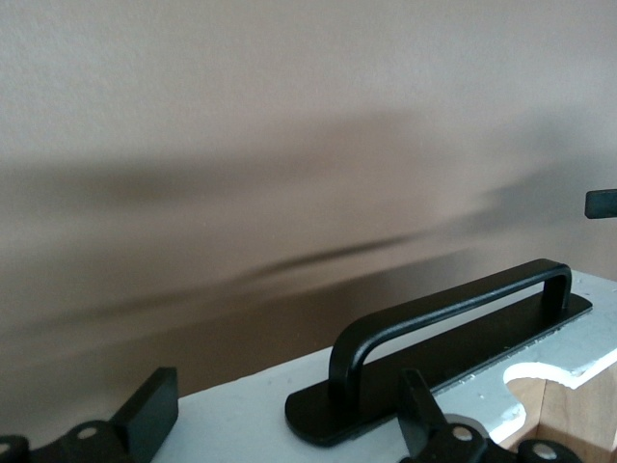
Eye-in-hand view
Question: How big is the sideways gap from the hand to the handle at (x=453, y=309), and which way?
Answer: 0.072 metres right

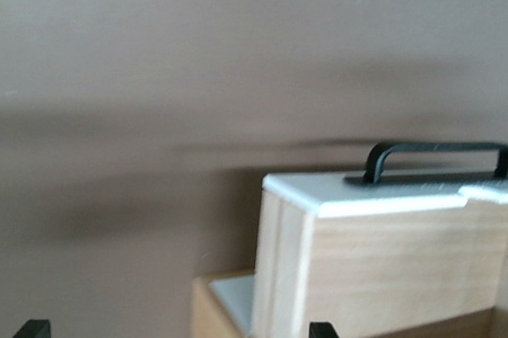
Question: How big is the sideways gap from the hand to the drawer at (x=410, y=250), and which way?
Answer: 0.213 metres right

